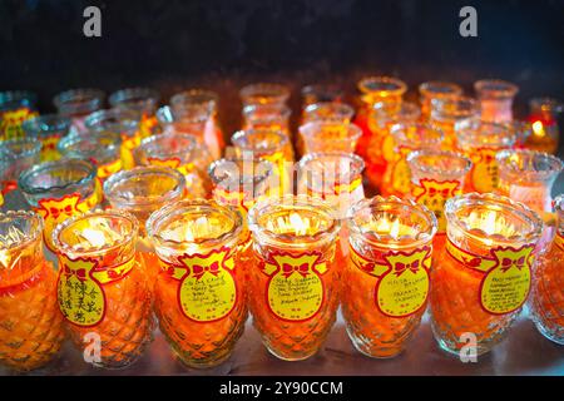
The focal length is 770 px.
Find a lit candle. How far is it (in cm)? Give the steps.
Pixel: (386, 273)
Endpoints: (377, 356), (395, 197)
Size in the image = sqrt((395 - 377)^2 + (356 - 197)^2) = 160 px
Real size ≈ 12.8 cm
Depth = focal length * real size / size in the image = 770 * 12.8 / 160 = 61.6 cm
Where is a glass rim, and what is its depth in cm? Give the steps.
Pixel: (90, 248)
Endpoints: (53, 241), (138, 222)
Size in the image = sqrt((138 - 53)^2 + (241 - 222)^2) = 87 px
Real size ≈ 6.8 cm
Depth = focal length * real size / size in the image = 770 * 6.8 / 87 = 60.2 cm
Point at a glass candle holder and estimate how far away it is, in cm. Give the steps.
Pixel: (199, 280)
Endpoints: (192, 201), (206, 366)
Size in the image = sqrt((206 - 192)^2 + (366 - 201)^2) = 166 px
Real size ≈ 13.3 cm
Depth = focal length * real size / size in the image = 770 * 13.3 / 166 = 61.7 cm
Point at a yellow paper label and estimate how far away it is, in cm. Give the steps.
Pixel: (500, 276)
Endpoints: (448, 241), (527, 296)
Size in the image = sqrt((527 - 448)^2 + (296 - 241)^2) = 96 px
Real size ≈ 7.6 cm
Depth = focal length * real size / size in the image = 770 * 7.6 / 96 = 61.0 cm
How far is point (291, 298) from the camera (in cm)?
60.6
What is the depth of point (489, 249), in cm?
59.4
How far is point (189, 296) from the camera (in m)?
0.600
